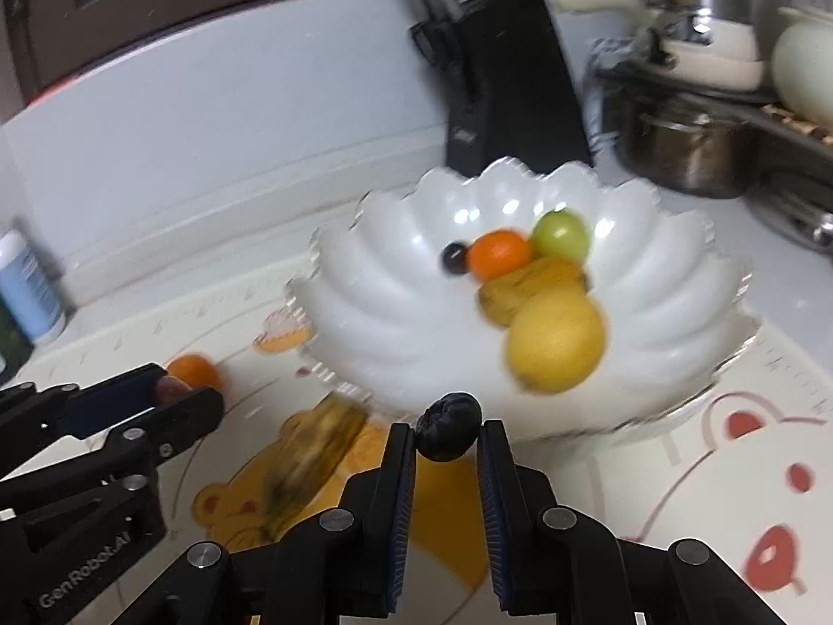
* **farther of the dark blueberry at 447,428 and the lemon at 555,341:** lemon
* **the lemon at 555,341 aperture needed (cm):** 6
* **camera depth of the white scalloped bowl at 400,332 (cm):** 30
